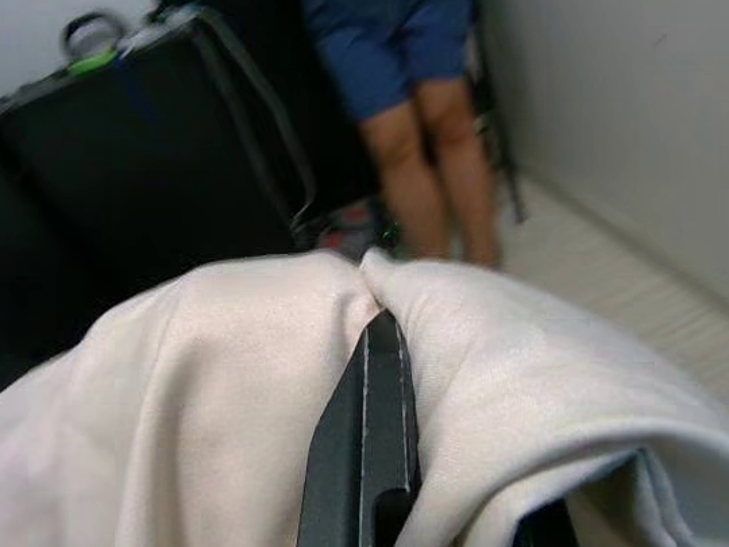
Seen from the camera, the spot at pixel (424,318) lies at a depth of 9.9 centimeters.
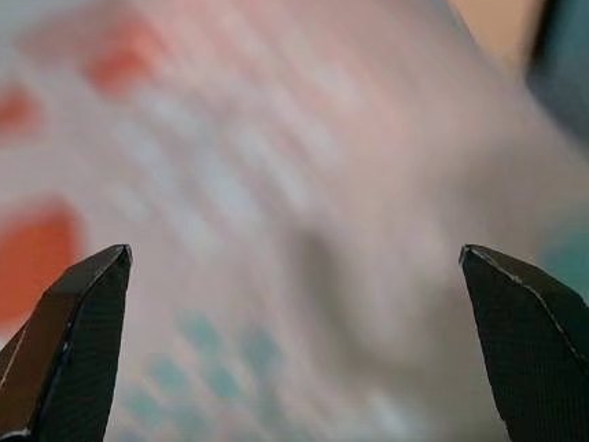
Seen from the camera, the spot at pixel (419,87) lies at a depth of 22.0 centimeters.
